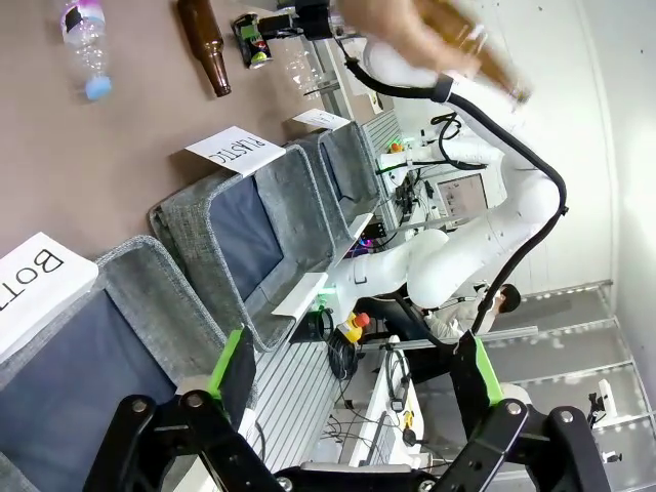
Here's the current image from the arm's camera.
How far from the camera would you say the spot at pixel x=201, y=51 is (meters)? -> 0.480 meters
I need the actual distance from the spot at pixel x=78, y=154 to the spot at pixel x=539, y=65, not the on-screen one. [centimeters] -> 262.2 centimeters
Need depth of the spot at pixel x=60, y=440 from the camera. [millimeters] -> 266 millimeters
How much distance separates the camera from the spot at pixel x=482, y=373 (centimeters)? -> 10.9 centimeters
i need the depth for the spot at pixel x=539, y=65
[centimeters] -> 196.0 centimeters
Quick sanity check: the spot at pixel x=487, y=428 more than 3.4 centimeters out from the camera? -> yep
